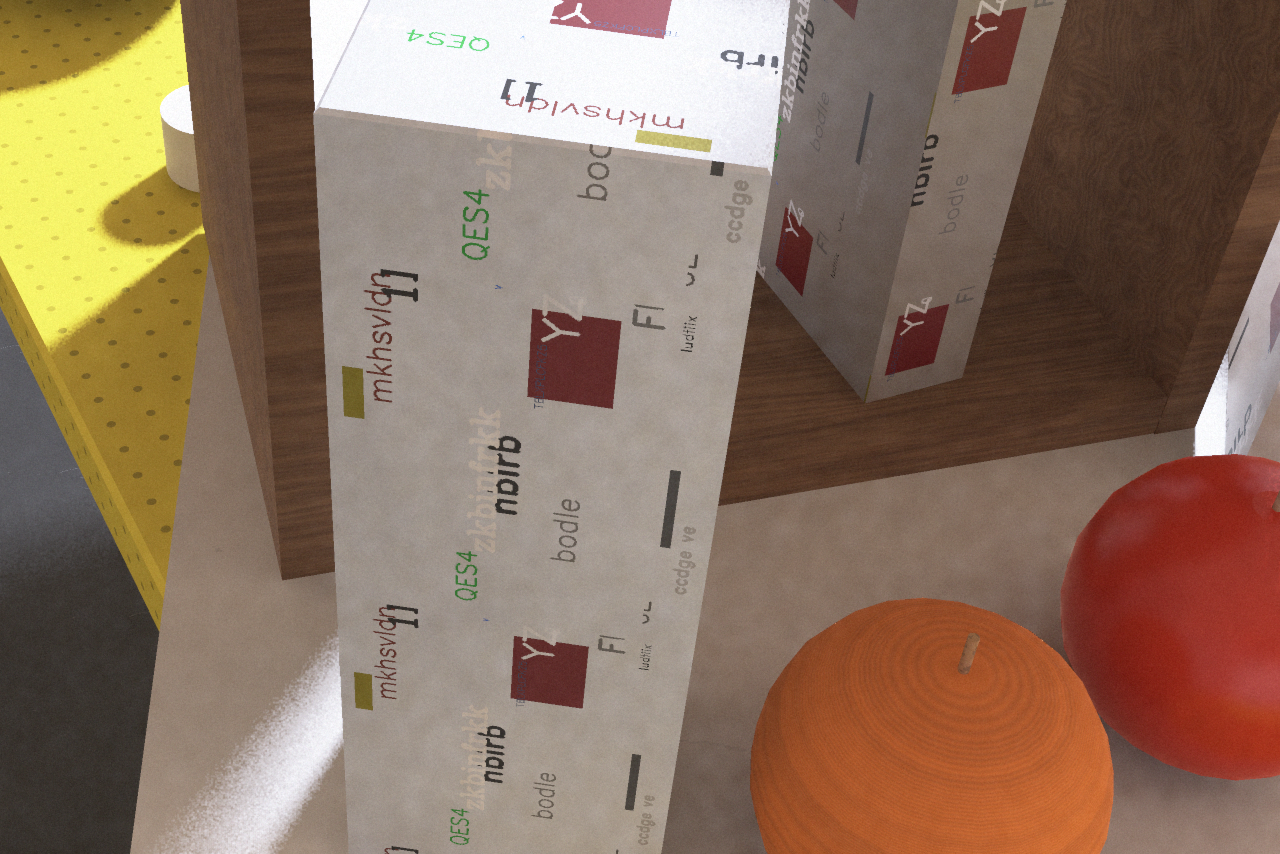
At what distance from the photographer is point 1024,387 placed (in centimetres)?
51.8

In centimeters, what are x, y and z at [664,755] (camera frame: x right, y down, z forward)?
(0.5, 6.8, 35.6)

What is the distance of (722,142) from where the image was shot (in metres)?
0.26

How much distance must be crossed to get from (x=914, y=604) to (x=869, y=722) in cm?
3.6

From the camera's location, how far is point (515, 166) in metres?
0.26

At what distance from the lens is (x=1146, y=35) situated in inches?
19.84

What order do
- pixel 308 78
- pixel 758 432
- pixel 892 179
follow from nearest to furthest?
pixel 308 78, pixel 892 179, pixel 758 432

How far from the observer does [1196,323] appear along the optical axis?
501 millimetres

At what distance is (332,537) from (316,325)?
71mm

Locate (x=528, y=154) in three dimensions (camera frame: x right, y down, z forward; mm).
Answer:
(-17, -41, 262)

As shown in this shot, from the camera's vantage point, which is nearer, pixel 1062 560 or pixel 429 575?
pixel 429 575

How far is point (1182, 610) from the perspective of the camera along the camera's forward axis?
1.285 ft

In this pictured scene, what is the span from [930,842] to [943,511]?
16.7cm

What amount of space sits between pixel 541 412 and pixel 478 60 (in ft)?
0.20

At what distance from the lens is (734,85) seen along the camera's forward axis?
0.908ft

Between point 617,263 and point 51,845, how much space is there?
982mm

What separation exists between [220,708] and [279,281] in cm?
10.9

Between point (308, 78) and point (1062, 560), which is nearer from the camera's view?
point (308, 78)

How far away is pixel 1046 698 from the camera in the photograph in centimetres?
35.7

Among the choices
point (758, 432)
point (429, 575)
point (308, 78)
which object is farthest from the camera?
point (758, 432)

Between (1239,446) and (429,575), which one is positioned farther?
(1239,446)

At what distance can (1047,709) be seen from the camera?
14.00 inches

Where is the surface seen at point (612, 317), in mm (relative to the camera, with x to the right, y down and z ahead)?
(-4, -18, 281)
